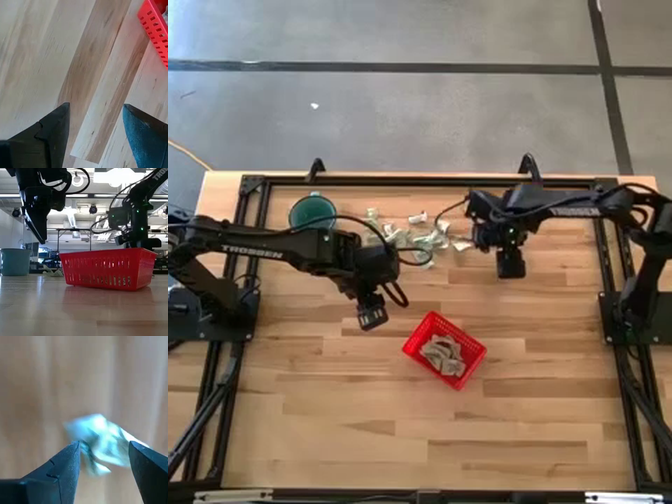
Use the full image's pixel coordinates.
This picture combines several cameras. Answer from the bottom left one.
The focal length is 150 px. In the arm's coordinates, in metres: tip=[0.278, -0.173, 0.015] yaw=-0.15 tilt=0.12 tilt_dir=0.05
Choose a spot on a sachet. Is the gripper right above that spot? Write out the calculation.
Sachet: pixel (103, 446)
Spot straight below the gripper: (100, 432)
Gap right in the image ≈ 0.003 m
Gap up in the image ≈ -0.013 m
Image right, in the arm's axes = (cos(yaw), sin(yaw)) = (cos(-0.15), sin(-0.15)) = (0.989, -0.149)
Image up, in the arm's axes = (-sin(yaw), cos(yaw)) = (0.149, 0.989)
Move = gap right * image right + gap up * image up = 0.003 * (0.989, -0.149) + (-0.013) * (0.149, 0.989) = (0.001, -0.013) m
New position = tip + move = (0.278, -0.173) + (0.001, -0.013) = (0.279, -0.186) m
Distance to move = sqrt(0.001^2 + (-0.013)^2) = 0.013 m
Lined up (within 0.02 m)? 0.013 < 0.02, so yes
